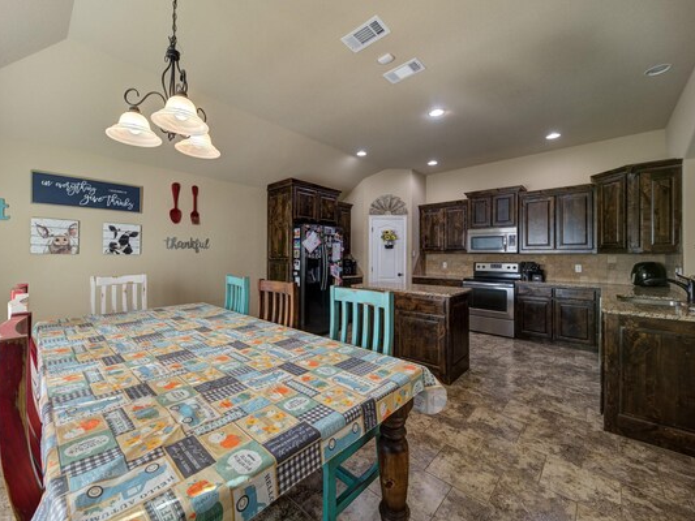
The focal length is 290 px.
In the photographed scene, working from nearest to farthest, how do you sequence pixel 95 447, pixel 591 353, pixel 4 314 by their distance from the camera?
pixel 95 447 → pixel 4 314 → pixel 591 353

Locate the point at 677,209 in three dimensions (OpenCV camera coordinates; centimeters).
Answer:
(358, -57, 357)

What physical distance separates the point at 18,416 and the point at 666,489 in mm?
2889

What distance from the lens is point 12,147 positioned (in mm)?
2379

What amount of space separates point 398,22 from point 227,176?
2863 mm

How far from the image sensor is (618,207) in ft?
13.2

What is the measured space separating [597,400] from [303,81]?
3.86 metres

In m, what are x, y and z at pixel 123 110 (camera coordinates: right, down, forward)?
(-2.19, -1.46, 2.60)

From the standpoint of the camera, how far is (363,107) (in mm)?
3209

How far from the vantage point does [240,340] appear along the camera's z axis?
1.53 meters

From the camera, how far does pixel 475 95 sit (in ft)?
10.1

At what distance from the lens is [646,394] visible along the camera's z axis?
7.11ft

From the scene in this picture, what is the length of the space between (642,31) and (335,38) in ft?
7.23

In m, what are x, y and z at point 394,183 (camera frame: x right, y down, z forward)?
(0.85, -1.49, 5.67)

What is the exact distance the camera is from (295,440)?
730 millimetres

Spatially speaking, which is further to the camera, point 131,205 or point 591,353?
point 591,353

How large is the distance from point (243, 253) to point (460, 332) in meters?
3.10

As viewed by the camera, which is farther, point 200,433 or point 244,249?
point 244,249

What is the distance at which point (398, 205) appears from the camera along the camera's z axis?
565 cm

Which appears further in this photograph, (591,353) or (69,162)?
(591,353)

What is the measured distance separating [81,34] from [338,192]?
369 centimetres

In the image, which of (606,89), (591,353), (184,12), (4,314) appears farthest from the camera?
(591,353)

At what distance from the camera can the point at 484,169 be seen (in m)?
5.42
